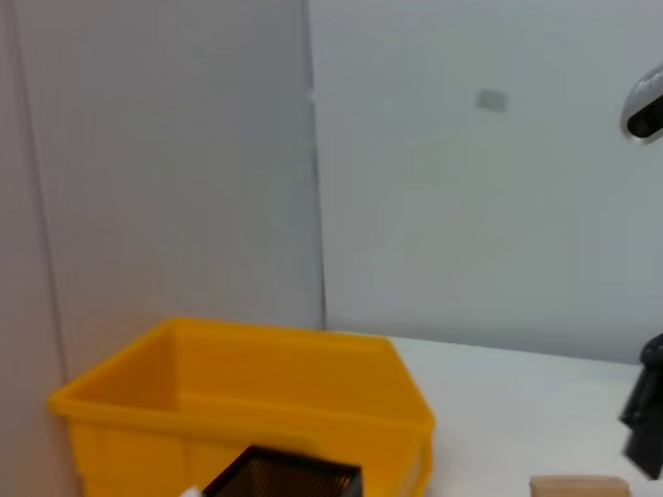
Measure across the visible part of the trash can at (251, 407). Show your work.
Real size ≈ 25.3 cm
Edge pixels: (49, 407), (429, 407)
Apparent size = 429 − 49 = 380 px
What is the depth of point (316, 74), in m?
0.844
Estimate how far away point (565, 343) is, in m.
0.847
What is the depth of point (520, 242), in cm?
83.1
